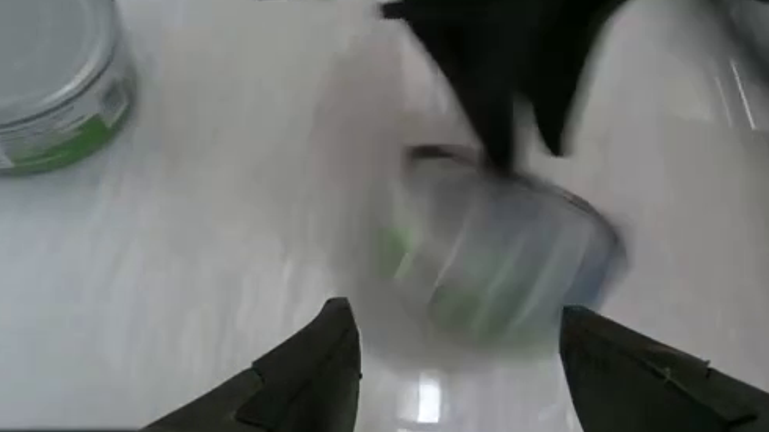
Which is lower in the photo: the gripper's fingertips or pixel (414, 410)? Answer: Pixel (414, 410).
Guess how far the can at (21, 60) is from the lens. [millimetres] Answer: 171
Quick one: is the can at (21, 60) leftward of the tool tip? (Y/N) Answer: Y.
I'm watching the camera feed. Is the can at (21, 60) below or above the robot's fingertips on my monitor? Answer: Above.
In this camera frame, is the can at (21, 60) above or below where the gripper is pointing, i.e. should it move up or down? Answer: up
